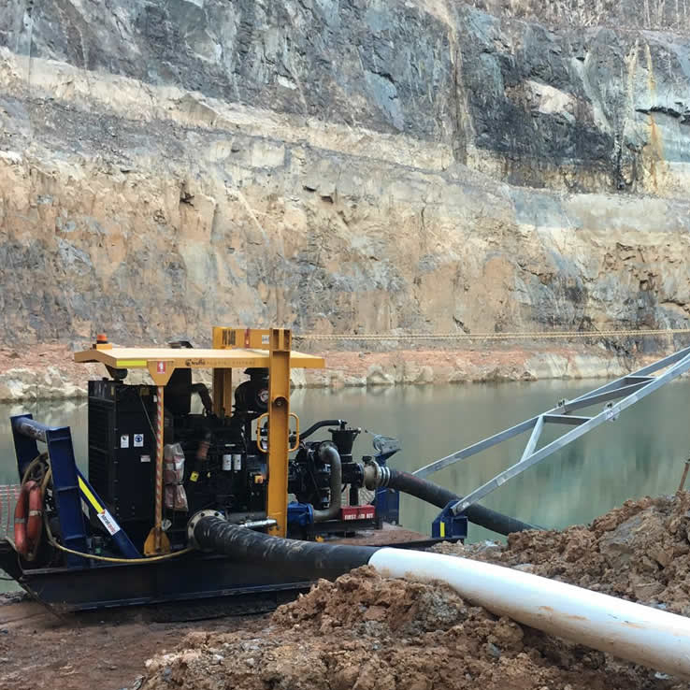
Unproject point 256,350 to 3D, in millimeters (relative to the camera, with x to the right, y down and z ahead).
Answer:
(-713, 44, 8591)

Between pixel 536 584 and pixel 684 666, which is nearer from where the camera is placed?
pixel 684 666

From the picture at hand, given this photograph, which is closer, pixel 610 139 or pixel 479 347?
pixel 479 347

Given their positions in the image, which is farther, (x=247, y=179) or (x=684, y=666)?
(x=247, y=179)

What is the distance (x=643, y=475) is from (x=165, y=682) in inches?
515

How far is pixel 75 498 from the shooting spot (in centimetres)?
786

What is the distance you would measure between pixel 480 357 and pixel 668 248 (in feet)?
52.2

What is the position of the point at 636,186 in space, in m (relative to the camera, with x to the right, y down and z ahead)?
(15.52, -8.41, 57.89)

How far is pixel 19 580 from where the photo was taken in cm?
809

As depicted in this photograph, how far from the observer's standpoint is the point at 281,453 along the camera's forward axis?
827 centimetres

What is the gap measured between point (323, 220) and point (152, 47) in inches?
378

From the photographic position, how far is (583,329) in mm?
50053

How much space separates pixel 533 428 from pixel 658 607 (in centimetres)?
533

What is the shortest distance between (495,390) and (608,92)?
1086 inches

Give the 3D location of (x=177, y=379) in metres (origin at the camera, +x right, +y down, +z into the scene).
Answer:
(-1.30, 0.27, 8.23)

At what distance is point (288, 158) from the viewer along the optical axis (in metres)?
44.0

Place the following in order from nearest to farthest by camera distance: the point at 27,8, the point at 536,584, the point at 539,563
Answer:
the point at 536,584 < the point at 539,563 < the point at 27,8

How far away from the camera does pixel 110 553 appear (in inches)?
313

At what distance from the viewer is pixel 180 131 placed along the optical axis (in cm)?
4185

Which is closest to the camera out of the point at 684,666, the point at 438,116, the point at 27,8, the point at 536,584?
the point at 684,666

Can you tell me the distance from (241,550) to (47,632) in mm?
1609

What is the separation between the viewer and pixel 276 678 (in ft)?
15.5

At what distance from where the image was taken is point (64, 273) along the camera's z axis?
35.1m
